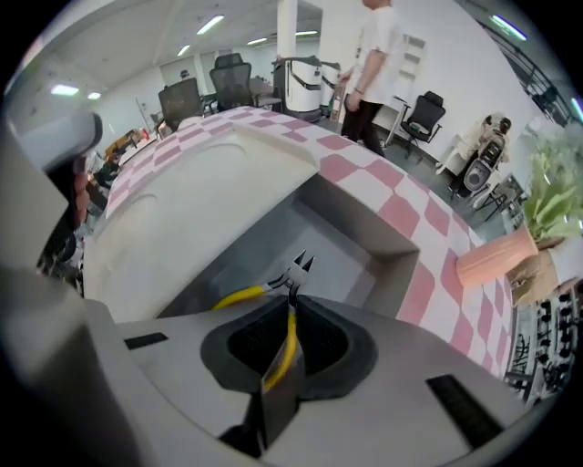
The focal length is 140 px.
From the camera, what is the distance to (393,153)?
1786mm

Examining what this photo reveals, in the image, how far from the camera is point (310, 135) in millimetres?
339

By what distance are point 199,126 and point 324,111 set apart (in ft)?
9.421

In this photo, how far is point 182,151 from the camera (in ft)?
0.974

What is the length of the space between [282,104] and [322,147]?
2510 mm

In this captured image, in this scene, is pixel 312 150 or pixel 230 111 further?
pixel 230 111

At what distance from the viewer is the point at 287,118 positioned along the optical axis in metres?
0.403

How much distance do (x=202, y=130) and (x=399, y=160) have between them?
2.491 m

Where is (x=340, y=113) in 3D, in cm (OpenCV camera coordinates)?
(92.6, -224.6, 213.5)

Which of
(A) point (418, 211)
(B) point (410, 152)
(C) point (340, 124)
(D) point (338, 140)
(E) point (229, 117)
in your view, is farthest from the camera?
(C) point (340, 124)

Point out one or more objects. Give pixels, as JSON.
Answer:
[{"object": "scissors", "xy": [291, 337]}]

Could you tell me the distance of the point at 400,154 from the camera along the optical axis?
70.81 inches

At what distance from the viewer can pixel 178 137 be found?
350 mm

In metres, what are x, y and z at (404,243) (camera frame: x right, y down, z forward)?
(0.171, 0.021, 0.178)

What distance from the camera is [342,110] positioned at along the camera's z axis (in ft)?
6.784

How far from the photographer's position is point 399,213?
0.200 m

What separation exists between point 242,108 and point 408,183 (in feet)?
2.202

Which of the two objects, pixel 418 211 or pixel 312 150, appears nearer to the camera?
pixel 418 211
